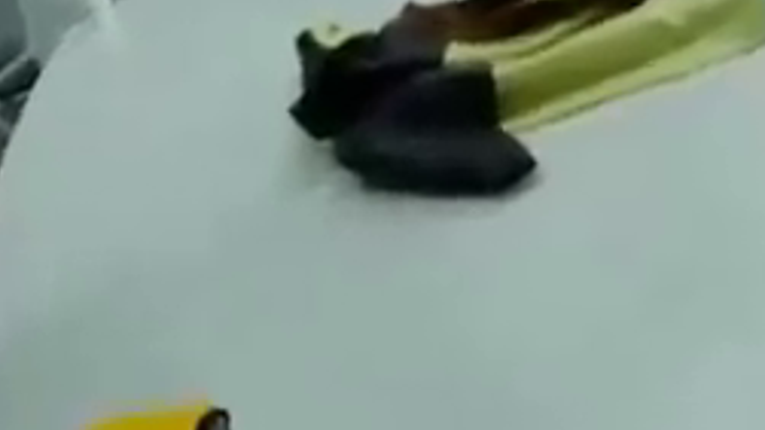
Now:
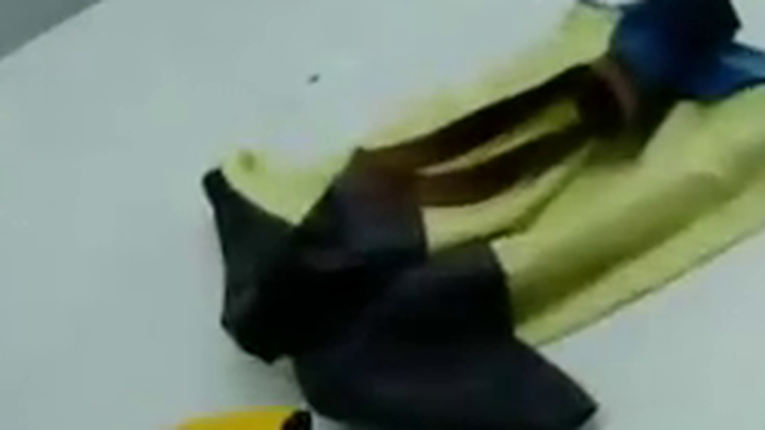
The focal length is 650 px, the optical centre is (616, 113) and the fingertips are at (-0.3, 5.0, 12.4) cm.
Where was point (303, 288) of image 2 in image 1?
[344, 79]
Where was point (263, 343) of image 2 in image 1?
[315, 122]
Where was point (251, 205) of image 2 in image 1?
[325, 46]
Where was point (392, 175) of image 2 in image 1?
[431, 19]
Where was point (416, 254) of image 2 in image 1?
[432, 64]
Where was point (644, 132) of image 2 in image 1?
[634, 0]
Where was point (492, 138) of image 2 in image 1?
[513, 0]
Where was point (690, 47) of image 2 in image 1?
out of view
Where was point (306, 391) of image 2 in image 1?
[340, 159]
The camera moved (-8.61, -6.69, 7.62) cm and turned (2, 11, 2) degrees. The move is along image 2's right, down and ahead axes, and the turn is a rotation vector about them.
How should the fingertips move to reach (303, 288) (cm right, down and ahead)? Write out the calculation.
In image 1: (344, 79)
Lens distortion: too large to triangulate
Depth by eye: about 21.6 cm
Right of the camera: about -11.7 cm
Down from the camera: about 6.5 cm
Offset = (right, down, depth) - fingertips = (-11.7, 6.5, 21.6) - (-0.3, 5.0, 12.4) = (-11.4, 1.5, 9.2) cm
Between the fingers? no
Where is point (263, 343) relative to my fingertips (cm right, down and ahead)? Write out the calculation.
In image 1: (315, 122)
Lens distortion: too large to triangulate
Depth by eye: about 21.0 cm
Right of the camera: about -13.4 cm
Down from the camera: about 8.8 cm
Offset = (right, down, depth) - fingertips = (-13.4, 8.8, 21.0) - (-0.3, 5.0, 12.4) = (-13.1, 3.8, 8.6) cm
Between the fingers? no
